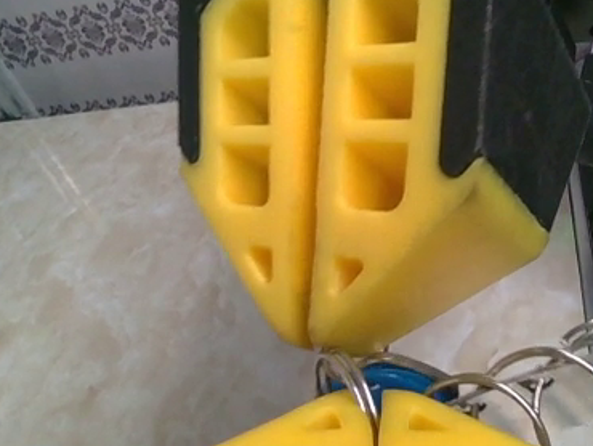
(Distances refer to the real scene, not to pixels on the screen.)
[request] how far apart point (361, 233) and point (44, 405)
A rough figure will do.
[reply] 478 mm.
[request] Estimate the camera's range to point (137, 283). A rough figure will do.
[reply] 570 mm.
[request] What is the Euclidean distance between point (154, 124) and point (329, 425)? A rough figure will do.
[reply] 708 mm.
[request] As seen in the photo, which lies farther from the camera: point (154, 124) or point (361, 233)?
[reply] Point (154, 124).
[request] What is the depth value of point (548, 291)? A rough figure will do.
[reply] 433 mm.
